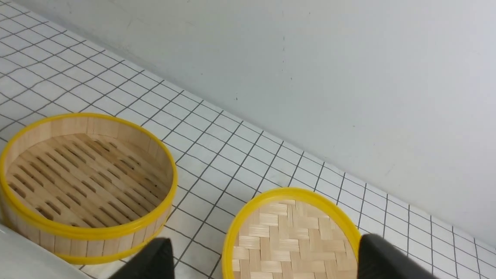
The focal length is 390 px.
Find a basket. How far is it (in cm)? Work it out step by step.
Location: (87, 172)
Edge pixels: (10, 140), (161, 227)
Span in pixels = √((161 - 10)² + (227 - 140)²) = 174 px
True span ≈ 22.9 cm
Depth = focal length · true span / span in pixels = 390 · 22.9 / 174 = 51.3 cm
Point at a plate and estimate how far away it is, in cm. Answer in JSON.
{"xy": [8, 265], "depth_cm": 45.8}
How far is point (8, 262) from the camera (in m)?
0.460
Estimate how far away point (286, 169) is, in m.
0.772
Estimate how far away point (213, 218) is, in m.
0.619
